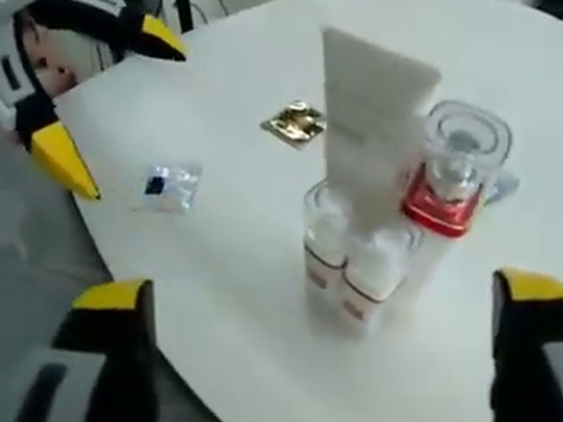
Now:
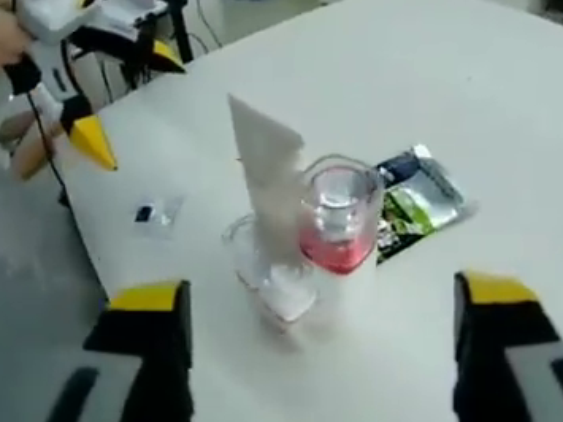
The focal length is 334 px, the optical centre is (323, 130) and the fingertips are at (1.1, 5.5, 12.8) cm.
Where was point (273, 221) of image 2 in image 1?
[364, 181]
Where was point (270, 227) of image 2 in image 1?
[353, 190]
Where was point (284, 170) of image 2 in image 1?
[402, 116]
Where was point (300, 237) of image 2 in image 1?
[404, 195]
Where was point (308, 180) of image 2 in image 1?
[433, 125]
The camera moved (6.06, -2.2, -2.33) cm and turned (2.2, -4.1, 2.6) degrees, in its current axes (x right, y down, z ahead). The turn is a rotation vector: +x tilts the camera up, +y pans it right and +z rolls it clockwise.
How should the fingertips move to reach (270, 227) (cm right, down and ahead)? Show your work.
Same point in image 1: (353, 190)
Lens distortion: small
With the camera's turn undone = (353, 190) rotated by (-2.2, 4.1, -2.6) degrees = (381, 202)
Parallax in x = 381 - 270 = 111 px
Pixels from centre = 381 - 323 = 58 px
Depth = (focal length × move right - pixels from centre × move ahead) / parallax = (334 × 6.06 - 58 × (-2.33)) / 111 = (2024.04 - (-135.14)) / 111 = 2159.18 / 111 = 19.5 cm
Right of the camera ≈ -3.2 cm
Down from the camera ≈ 5.9 cm
From the fingertips = (right, down, depth) - fingertips = (-3.2, 5.9, 19.5) - (1.1, 5.5, 12.8) = (-4.3, 0.4, 6.7) cm
Is that point where the fingertips would close? no
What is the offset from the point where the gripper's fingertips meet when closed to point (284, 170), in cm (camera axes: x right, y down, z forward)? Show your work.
Same point in image 1: (402, 116)
Lens distortion: small
With the camera's turn undone = (402, 116) rotated by (-2.2, 4.1, -2.6) degrees = (427, 125)
Parallax in x = 427 - 284 = 143 px
Pixels from centre = 427 - 323 = 104 px
Depth = (focal length × move right - pixels from centre × move ahead) / parallax = (334 × 6.06 - 104 × (-2.33)) / 143 = (2024.04 - (-242.32)) / 143 = 2266.36 / 143 = 15.8 cm
Right of the camera = (x - centre x) × depth / focal length = (284 - 323) × 15.8 / 334 = -1.8 cm
Down from the camera = (y - centre y) × depth / focal length = (170 - 130) × 15.8 / 334 = 1.9 cm
From the fingertips = (right, down, depth) - fingertips = (-1.8, 1.9, 15.8) - (1.1, 5.5, 12.8) = (-2.9, -3.6, 3.0) cm
Is that point where the fingertips would close? no
